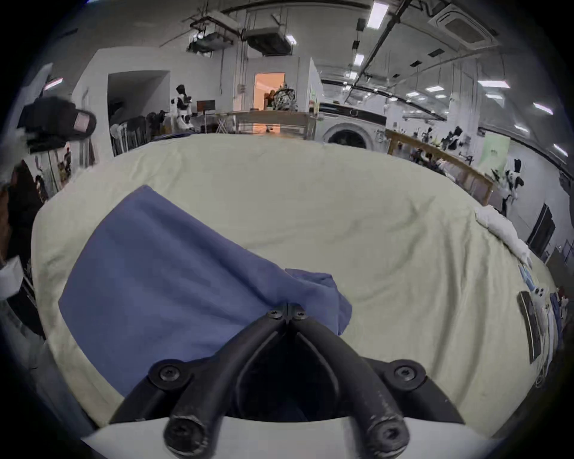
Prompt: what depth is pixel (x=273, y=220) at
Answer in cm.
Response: 22.4

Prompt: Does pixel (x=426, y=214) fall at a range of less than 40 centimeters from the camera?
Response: Yes

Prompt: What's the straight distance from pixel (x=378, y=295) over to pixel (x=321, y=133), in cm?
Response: 144.2

